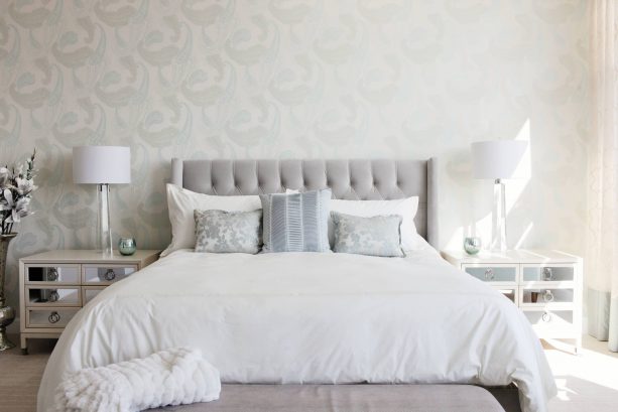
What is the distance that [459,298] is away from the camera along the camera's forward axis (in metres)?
2.06

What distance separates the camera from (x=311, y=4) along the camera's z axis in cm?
382

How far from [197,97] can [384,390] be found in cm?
278

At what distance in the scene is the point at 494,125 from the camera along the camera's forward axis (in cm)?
383

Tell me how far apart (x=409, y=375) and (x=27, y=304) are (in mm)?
2746

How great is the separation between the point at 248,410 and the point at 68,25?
11.4 feet

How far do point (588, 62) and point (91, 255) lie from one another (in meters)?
4.00

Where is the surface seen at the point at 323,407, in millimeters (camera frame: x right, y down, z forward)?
(51, 727, 1767)

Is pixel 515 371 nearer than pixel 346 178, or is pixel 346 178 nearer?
pixel 515 371

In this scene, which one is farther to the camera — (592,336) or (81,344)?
(592,336)

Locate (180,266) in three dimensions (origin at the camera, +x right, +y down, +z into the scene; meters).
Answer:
(-0.70, 0.33, 2.67)

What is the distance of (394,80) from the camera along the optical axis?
3828mm

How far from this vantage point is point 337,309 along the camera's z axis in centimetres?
202

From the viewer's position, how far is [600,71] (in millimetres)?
3604

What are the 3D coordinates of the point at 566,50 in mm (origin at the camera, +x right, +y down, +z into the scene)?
(1982, -1197, 3777)

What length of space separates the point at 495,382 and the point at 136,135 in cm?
313

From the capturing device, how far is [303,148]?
3867 mm

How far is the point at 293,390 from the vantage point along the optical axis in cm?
190

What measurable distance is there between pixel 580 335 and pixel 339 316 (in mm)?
2209

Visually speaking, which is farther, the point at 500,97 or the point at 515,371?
the point at 500,97

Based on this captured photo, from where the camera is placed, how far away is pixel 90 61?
388 centimetres
